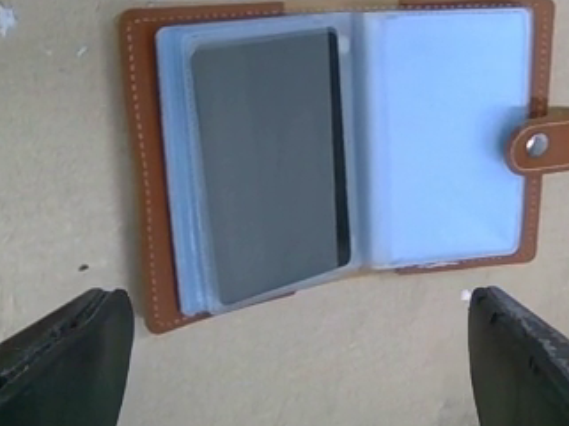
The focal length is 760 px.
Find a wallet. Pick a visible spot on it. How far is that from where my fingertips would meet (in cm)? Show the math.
Where the fingertips would meet: at (297, 305), depth ≈ 14.8 cm
Wallet: at (350, 128), depth ≈ 26.8 cm
Ahead = object depth - fingertip depth = 26.8 - 14.8 = 12.0 cm
Right of the fingertips ≈ 1.2 cm
Down from the fingertips ≈ -4.2 cm
Straight-line distance = √(ahead² + right² + down²) = √(12.0² + 1.2² + (-4.2)²) = 12.8 cm
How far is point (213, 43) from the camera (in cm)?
23.3
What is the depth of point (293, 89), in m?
0.251
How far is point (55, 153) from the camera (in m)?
0.228
